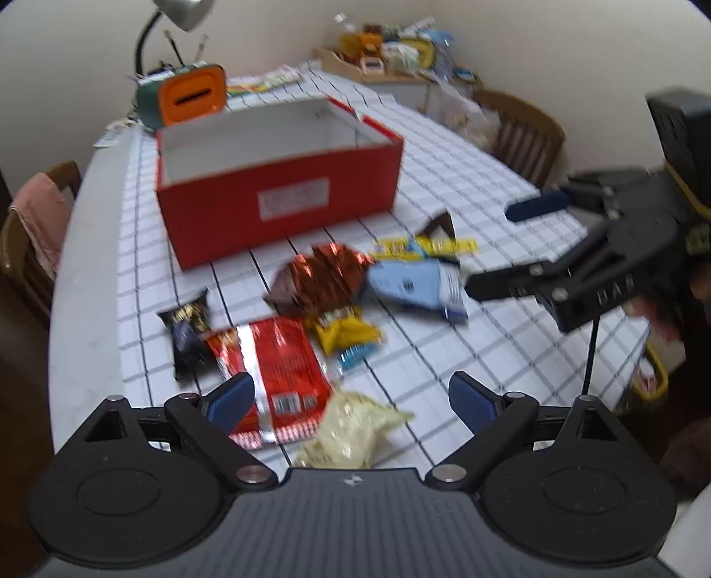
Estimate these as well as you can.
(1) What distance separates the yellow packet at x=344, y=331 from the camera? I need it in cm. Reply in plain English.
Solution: About 27.6 cm.
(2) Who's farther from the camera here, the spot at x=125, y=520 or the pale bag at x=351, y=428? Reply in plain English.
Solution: My answer is the pale bag at x=351, y=428.
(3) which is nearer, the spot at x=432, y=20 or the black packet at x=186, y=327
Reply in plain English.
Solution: The black packet at x=186, y=327 is closer.
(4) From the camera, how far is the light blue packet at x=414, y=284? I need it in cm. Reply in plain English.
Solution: Approximately 31.7 cm.
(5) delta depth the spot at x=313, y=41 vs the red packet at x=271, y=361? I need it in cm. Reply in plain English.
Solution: Around 72.4 cm, I think.
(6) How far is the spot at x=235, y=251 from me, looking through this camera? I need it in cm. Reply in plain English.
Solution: 36.3 cm, roughly.
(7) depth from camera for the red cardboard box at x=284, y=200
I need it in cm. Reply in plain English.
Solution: The camera is 34.3 cm from the red cardboard box at x=284, y=200.
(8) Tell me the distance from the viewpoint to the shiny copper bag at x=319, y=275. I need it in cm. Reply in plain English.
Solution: 28.5 cm, roughly.
